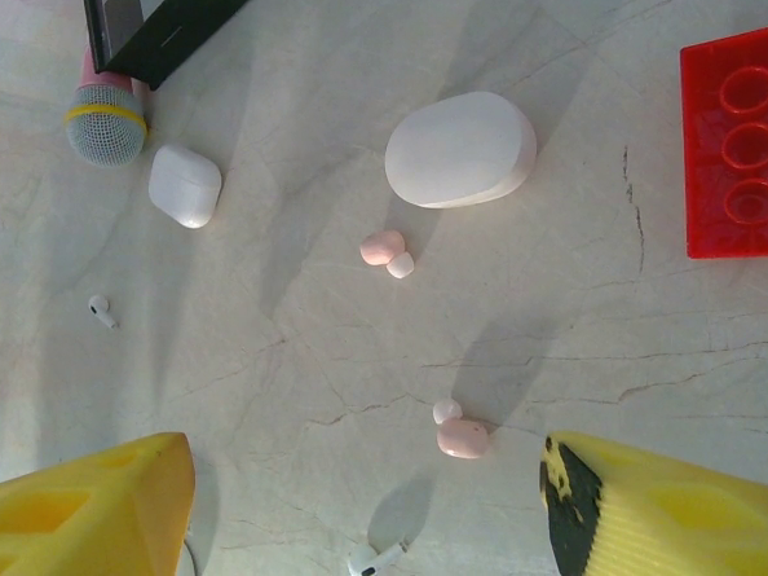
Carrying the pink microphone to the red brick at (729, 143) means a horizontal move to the right in the frame.
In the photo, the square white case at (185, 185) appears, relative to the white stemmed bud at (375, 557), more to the left.
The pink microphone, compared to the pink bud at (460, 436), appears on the left side in the image.
